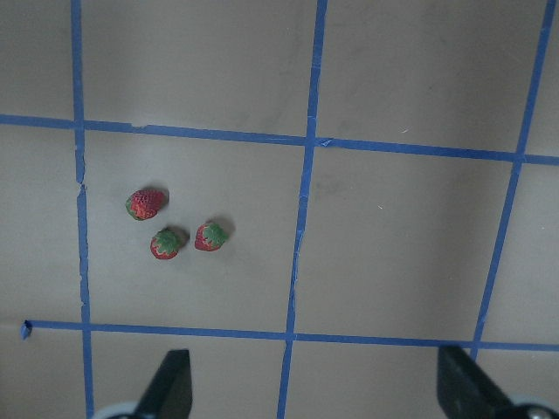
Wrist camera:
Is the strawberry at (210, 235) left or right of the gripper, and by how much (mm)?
Roughly 89 millimetres to the left for the strawberry at (210, 235).

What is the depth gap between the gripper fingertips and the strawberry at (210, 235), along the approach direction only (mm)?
Around 269 millimetres forward.

